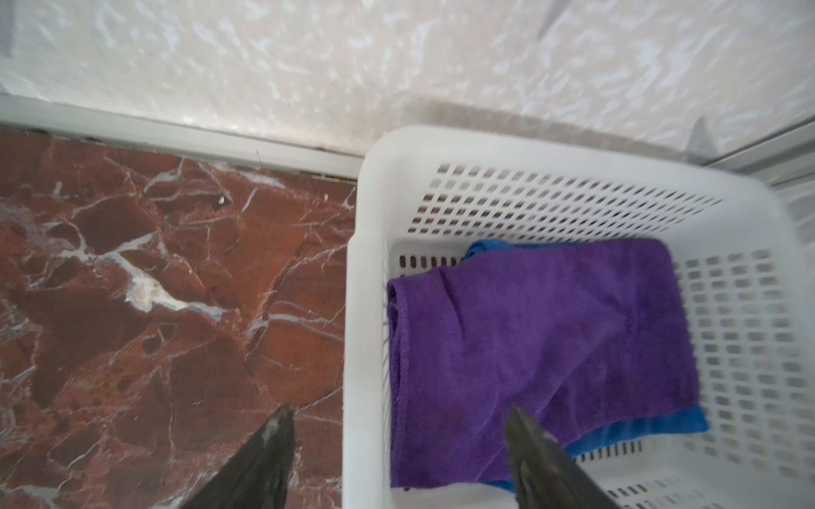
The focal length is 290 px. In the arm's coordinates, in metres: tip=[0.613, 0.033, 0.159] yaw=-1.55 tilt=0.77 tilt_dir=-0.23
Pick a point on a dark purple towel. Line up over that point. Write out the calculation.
Dark purple towel: pixel (550, 344)
Where the gripper would land: (373, 398)
Gap right in the picture ≈ 0.156 m
Gap up in the picture ≈ 0.021 m
Picture right, in the arm's axes = (cos(yaw), sin(yaw)) = (cos(-1.55), sin(-1.55)) = (0.021, -1.000)
Picture up, in the arm's axes = (-sin(yaw), cos(yaw)) = (1.000, 0.021)
Move = gap right · picture right + gap up · picture up = 0.156 · (0.021, -1.000) + 0.021 · (1.000, 0.021) = (0.024, -0.156) m
Target = tip + move = (0.613, 0.033) + (0.024, -0.156) = (0.637, -0.123) m
Distance to move = √(0.024² + (-0.156)²) = 0.158 m
Already lined up (within 0.02 m)? 0.158 ≥ 0.02, so no
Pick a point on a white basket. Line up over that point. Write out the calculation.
White basket: pixel (506, 150)
Where the gripper would land: (373, 398)
Gap right in the picture ≈ 0.078 m
Gap up in the picture ≈ 0.127 m
Picture right, in the arm's axes = (cos(yaw), sin(yaw)) = (cos(-1.55), sin(-1.55)) = (0.021, -1.000)
Picture up, in the arm's axes = (-sin(yaw), cos(yaw)) = (1.000, 0.021)
Move = gap right · picture right + gap up · picture up = 0.078 · (0.021, -1.000) + 0.127 · (1.000, 0.021) = (0.129, -0.075) m
Target = tip + move = (0.613, 0.033) + (0.129, -0.075) = (0.742, -0.042) m
Distance to move = √(0.129² + (-0.075)²) = 0.149 m
Already lined up (within 0.02 m)? 0.149 ≥ 0.02, so no
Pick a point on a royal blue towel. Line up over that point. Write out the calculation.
Royal blue towel: pixel (653, 426)
Where the gripper would land: (373, 398)
Gap right in the picture ≈ 0.257 m
Gap up in the picture ≈ -0.043 m
Picture right, in the arm's axes = (cos(yaw), sin(yaw)) = (cos(-1.55), sin(-1.55)) = (0.021, -1.000)
Picture up, in the arm's axes = (-sin(yaw), cos(yaw)) = (1.000, 0.021)
Move = gap right · picture right + gap up · picture up = 0.257 · (0.021, -1.000) + (-0.043) · (1.000, 0.021) = (-0.038, -0.258) m
Target = tip + move = (0.613, 0.033) + (-0.038, -0.258) = (0.575, -0.225) m
Distance to move = √((-0.038)² + (-0.258)²) = 0.261 m
Already lined up (within 0.02 m)? 0.261 ≥ 0.02, so no
